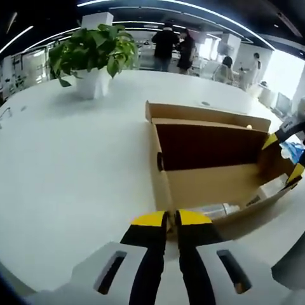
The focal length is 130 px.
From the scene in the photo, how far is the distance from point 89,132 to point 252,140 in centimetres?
40.3

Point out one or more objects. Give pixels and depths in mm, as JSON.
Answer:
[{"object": "white tabletop", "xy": [59, 164], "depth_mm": 241}, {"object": "potted plant", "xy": [95, 56], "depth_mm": 325}]

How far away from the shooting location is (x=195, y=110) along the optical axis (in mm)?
360

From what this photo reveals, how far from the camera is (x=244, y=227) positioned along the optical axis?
16.9 centimetres

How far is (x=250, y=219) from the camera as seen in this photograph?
0.178 m

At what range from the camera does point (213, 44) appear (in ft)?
11.561

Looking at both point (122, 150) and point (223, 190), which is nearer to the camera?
point (223, 190)

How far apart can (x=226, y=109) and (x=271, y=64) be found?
5.316 m

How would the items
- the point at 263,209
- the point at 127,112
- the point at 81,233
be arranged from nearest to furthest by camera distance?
the point at 81,233 → the point at 263,209 → the point at 127,112

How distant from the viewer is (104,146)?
290mm

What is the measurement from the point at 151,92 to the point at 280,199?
608mm

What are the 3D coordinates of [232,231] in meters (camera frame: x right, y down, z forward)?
(0.130, 0.136, 0.167)

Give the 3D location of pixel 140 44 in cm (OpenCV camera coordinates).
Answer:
(-68.8, -447.9, 424.9)

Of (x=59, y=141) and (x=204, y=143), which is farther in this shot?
(x=59, y=141)

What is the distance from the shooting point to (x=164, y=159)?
254 mm

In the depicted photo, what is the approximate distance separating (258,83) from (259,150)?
4.704m

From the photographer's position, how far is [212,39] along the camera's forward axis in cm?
354.1

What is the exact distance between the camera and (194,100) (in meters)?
0.531
